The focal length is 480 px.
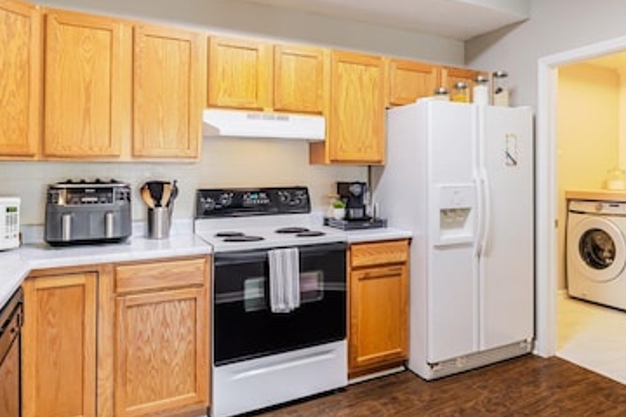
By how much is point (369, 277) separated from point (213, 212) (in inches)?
41.8

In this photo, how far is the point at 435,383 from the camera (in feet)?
9.68

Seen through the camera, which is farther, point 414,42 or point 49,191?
point 414,42

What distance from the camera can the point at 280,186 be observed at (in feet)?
11.1

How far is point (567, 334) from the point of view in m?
3.61

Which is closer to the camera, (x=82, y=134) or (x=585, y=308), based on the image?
(x=82, y=134)

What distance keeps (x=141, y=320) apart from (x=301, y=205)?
129 cm

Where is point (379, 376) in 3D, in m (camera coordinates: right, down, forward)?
(0.44, 1.05, 3.08)

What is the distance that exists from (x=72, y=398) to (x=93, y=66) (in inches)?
63.2

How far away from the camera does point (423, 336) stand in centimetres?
299

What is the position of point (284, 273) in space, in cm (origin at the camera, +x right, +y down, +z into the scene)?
(-13, 34, 268)

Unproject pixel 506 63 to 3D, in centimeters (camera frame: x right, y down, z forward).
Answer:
(149, -111, 341)

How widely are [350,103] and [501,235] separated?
1.35 metres

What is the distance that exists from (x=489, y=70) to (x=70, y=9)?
112 inches

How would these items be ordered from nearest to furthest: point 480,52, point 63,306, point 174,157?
point 63,306 → point 174,157 → point 480,52

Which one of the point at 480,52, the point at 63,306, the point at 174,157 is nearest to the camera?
the point at 63,306

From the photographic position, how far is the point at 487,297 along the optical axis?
3.08 m

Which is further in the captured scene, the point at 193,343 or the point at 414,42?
the point at 414,42

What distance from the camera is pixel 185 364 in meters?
2.59

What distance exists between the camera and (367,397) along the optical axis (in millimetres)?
2832

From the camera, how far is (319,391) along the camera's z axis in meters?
2.84

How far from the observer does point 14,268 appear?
2.14 m

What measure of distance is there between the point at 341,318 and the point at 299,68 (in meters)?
1.57
